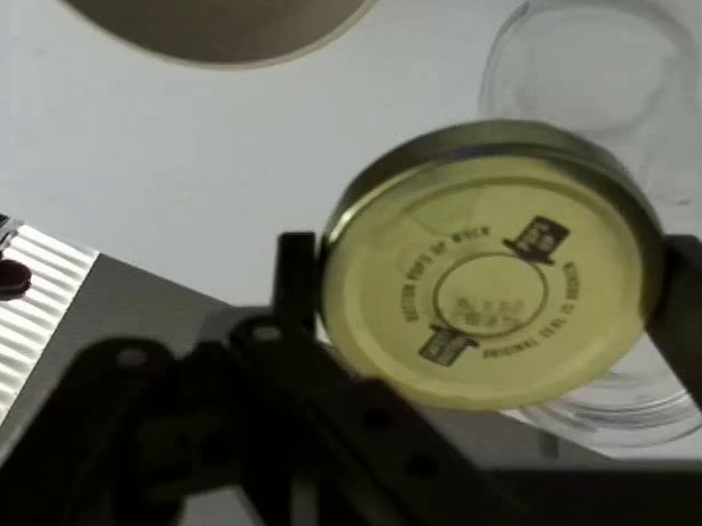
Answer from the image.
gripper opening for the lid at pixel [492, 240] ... 6.2 cm
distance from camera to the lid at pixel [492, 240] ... 14.9 cm
